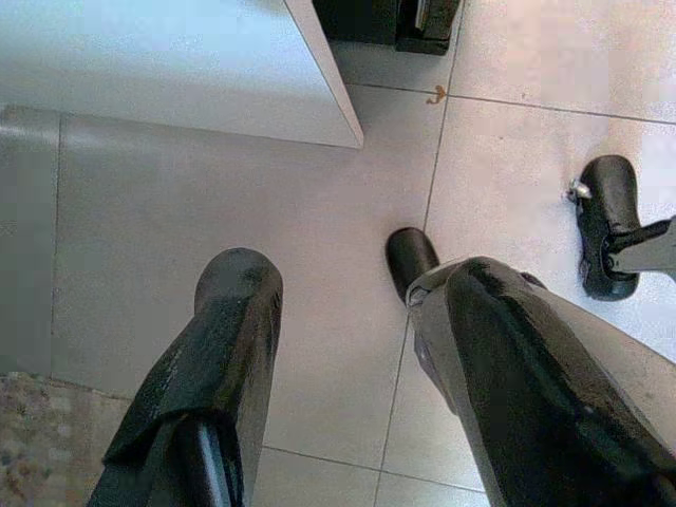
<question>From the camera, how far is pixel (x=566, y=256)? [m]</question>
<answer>It's about 0.605 m away.</answer>
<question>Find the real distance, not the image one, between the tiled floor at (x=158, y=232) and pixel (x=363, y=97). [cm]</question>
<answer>The distance is about 37.5 cm.</answer>
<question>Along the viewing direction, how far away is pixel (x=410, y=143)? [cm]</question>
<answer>It's 60.6 cm away.</answer>
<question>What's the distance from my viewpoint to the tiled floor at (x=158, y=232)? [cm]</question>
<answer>67.4 cm.</answer>
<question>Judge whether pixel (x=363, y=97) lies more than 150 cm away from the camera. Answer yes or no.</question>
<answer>No.</answer>
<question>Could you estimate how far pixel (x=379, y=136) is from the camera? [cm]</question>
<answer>That's 60.9 cm.</answer>
